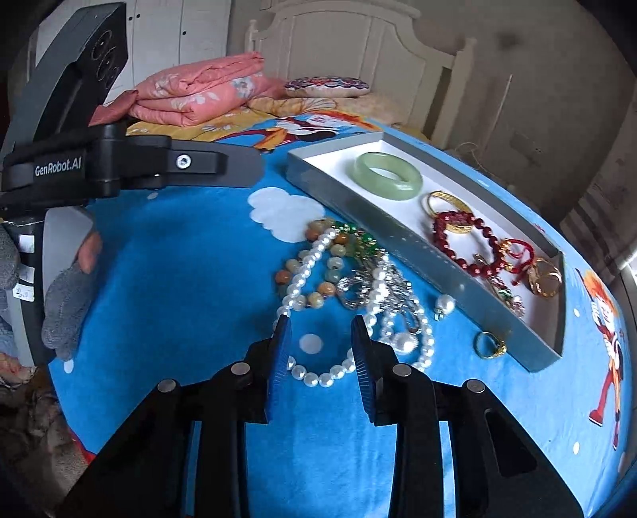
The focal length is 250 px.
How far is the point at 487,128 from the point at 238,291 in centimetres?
111.6

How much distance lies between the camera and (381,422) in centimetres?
6.3

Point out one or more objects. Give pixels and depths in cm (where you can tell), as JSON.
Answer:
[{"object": "grey tray", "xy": [450, 274], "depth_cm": 15.0}, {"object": "red cord", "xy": [522, 253]}, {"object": "green jade bangle", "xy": [388, 176]}, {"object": "dark red bead bracelet", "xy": [462, 243]}, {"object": "folded pink quilt", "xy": [198, 93], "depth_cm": 71.2}, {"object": "single pearl drop", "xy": [445, 305], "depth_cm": 14.8}]

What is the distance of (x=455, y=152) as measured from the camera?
86.9cm

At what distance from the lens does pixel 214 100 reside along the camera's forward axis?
30.27 inches

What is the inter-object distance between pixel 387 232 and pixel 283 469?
165 mm

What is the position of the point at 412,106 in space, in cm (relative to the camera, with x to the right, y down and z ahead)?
(42.0, -71.8, 89.9)

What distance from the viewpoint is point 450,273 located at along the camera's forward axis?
150 millimetres

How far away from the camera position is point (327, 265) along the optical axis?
0.556ft

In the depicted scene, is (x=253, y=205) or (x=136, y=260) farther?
(x=253, y=205)

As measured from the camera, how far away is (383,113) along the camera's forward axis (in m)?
0.858

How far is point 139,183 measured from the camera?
0.064 metres

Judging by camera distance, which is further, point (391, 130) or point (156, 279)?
point (391, 130)

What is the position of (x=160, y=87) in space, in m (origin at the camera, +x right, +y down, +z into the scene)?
(-0.688, -0.757, 0.680)

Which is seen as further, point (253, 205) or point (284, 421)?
point (253, 205)

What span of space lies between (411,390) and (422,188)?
0.828 ft

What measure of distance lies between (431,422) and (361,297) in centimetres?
10.0

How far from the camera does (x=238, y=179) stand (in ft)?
0.317
